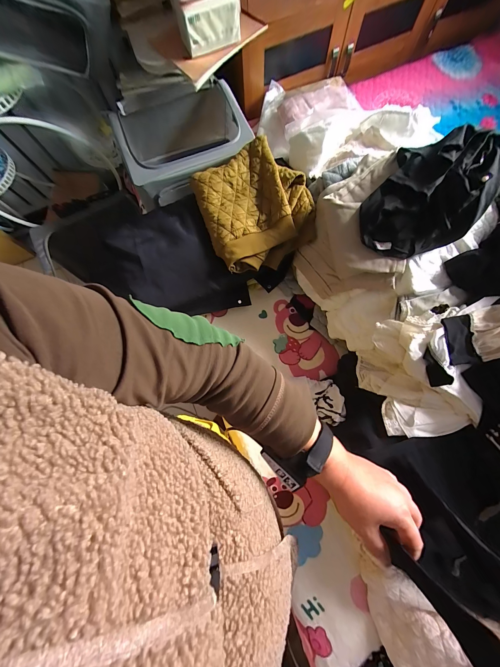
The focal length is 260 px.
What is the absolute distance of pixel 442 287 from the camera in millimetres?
607

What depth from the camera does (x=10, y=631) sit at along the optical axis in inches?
3.54

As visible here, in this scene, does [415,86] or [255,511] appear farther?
[415,86]

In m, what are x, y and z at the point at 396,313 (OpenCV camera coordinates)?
(0.359, -0.048, 0.641)

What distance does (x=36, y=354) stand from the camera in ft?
0.477

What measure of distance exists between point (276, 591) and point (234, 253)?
646mm

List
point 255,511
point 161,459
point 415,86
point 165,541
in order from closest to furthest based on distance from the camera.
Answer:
point 165,541 < point 161,459 < point 255,511 < point 415,86

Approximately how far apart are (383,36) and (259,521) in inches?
69.17

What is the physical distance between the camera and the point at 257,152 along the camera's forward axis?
0.740 m

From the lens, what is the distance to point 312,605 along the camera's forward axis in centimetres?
69.7

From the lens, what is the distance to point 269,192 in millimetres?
717

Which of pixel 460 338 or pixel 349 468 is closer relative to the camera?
pixel 349 468

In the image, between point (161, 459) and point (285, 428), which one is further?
point (285, 428)

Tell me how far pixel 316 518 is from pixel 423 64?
1.860 meters

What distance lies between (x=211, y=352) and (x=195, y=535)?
0.148 meters

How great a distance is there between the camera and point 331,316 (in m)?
0.790

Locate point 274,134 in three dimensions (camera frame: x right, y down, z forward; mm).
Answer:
(95, -756, 994)

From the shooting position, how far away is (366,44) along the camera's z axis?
110.9cm

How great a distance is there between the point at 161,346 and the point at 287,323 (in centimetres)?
68.8

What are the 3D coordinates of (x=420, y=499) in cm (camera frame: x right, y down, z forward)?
(38.7, 37.6, 59.2)

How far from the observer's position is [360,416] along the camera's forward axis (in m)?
0.702

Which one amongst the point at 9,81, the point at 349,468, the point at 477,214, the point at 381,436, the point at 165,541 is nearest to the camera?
the point at 165,541

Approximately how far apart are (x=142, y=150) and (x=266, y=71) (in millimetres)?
599
